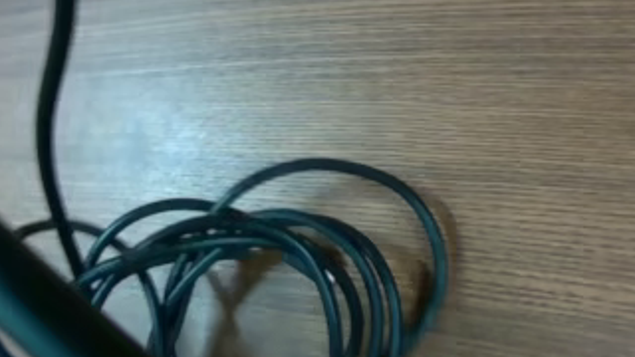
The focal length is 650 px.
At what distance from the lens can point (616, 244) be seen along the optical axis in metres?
0.259

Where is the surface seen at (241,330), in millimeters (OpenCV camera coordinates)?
(-37, 73, 308)

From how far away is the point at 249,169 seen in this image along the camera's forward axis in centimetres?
32.4

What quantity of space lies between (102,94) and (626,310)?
0.287m

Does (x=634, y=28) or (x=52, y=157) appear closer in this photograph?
(x=634, y=28)

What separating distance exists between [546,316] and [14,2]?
0.357 meters

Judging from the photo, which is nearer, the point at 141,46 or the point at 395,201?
the point at 395,201

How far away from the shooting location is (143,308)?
321 millimetres

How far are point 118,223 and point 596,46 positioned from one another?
0.242 meters

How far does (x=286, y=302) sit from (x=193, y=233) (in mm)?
55

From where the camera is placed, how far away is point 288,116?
32.2 centimetres

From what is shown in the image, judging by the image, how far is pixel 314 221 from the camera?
0.291m

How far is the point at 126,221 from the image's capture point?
13.00 inches

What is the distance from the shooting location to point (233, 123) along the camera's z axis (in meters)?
0.332

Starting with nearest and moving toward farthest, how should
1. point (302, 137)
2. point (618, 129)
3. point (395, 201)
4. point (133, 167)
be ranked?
point (618, 129), point (395, 201), point (302, 137), point (133, 167)

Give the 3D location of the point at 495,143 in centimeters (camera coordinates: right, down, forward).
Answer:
(7.8, -1.5, 28.4)

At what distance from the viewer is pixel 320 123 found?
31.5 cm

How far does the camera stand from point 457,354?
0.890ft

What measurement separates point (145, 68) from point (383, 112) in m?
0.140

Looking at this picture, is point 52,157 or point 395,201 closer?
point 395,201

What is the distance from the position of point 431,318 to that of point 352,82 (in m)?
0.118

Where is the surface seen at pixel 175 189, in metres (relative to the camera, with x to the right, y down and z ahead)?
(-0.074, 0.006, 0.336)

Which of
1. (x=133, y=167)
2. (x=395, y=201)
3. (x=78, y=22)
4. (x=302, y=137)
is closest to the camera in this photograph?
(x=395, y=201)
